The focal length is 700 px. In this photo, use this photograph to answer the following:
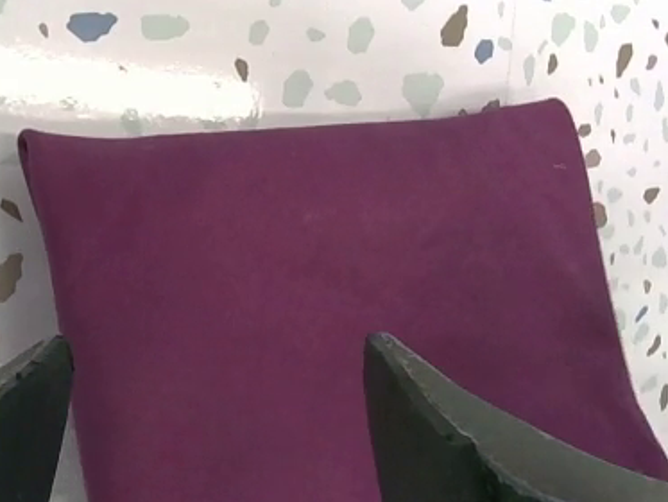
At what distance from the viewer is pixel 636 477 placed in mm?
81

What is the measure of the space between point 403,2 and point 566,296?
0.173 m

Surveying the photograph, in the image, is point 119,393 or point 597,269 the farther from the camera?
point 597,269

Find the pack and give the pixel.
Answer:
[317,276]

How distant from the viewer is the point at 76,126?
0.257 meters

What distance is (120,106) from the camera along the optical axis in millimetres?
267

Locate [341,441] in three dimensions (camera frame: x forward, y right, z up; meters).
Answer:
(0.294, 0.002, -0.079)

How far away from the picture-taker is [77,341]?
22.7 cm

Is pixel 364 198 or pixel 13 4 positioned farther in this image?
pixel 364 198

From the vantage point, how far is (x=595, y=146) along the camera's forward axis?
0.463 meters

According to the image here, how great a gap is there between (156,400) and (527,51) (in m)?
0.292

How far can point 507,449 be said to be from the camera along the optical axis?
3.52 inches

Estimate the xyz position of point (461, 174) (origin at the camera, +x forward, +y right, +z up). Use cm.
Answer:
(33.2, 5.8, 3.6)

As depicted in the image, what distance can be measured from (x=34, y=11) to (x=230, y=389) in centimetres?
15.8

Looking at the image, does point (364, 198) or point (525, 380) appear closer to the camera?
point (364, 198)

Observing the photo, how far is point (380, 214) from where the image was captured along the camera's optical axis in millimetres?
304

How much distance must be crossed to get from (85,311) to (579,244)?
0.265 metres

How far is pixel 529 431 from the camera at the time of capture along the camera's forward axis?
0.098m
